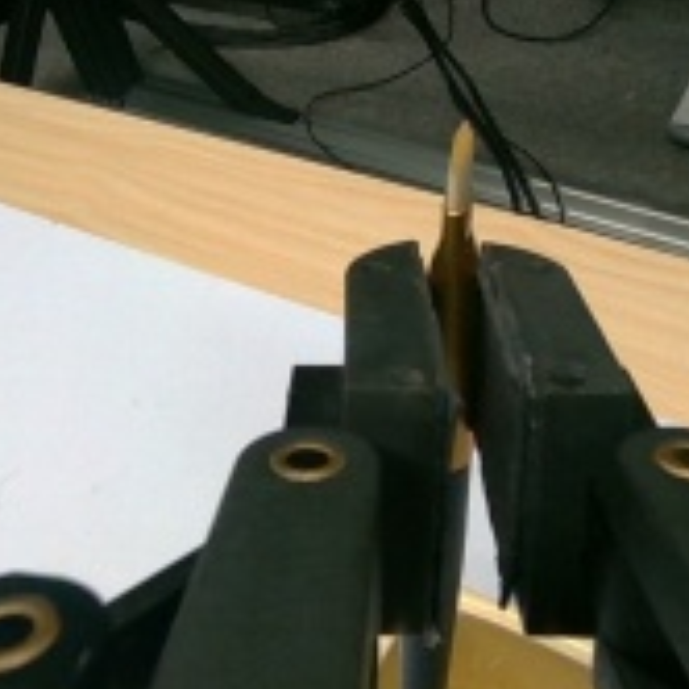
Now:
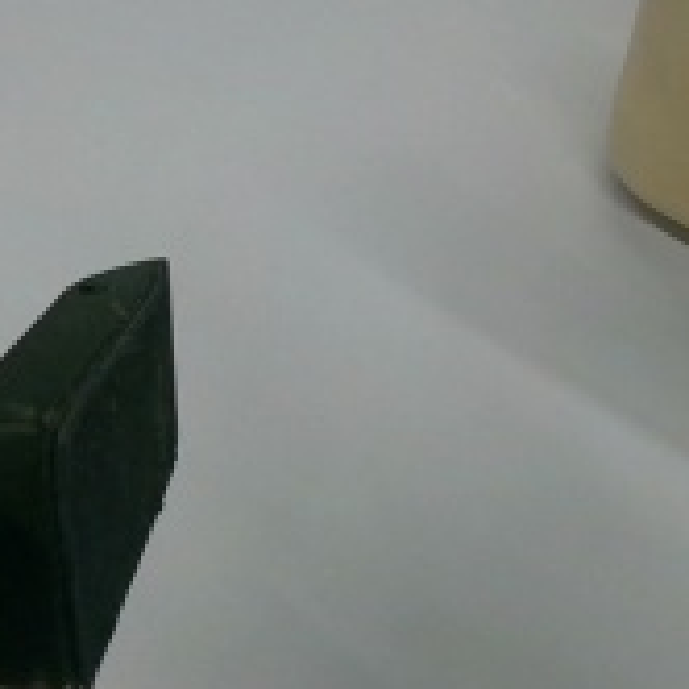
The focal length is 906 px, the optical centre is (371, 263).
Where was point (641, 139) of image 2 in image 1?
out of view
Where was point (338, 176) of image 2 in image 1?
out of view
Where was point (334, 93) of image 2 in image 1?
out of view
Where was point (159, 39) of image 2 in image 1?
out of view
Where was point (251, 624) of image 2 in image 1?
out of view
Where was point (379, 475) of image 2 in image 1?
out of view
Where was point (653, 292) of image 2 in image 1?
out of view
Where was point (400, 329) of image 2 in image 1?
out of view
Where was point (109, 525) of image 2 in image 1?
on the gripper
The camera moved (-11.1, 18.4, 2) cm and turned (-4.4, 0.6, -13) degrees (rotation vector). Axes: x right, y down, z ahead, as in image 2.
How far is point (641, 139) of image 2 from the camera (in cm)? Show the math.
Same point in image 1: out of view, so can't triangulate
Depth by eye ≈ 20.4 cm
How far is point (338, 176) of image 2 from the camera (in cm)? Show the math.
Same point in image 1: out of view, so can't triangulate
Depth by eye ≈ 22.7 cm
